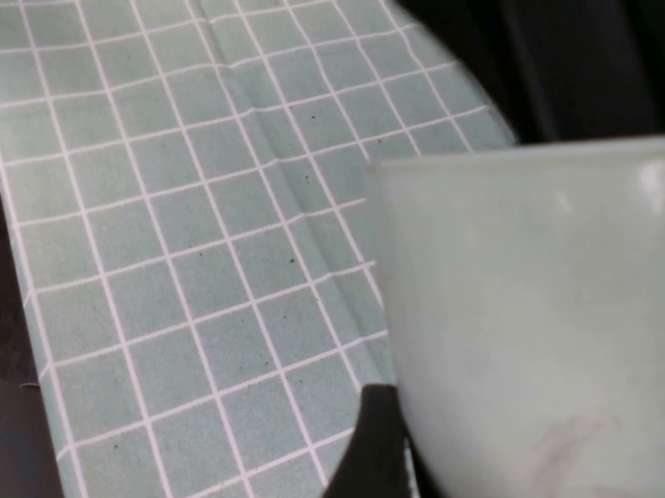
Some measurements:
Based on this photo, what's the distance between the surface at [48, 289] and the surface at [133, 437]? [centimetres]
about 11.0 cm
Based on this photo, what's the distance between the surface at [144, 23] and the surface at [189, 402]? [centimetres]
about 31.7 cm
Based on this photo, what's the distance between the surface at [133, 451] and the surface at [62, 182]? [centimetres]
about 19.3 cm
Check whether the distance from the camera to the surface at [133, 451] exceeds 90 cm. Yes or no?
no
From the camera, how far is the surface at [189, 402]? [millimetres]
about 376 mm
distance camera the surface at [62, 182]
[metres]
about 0.436 m
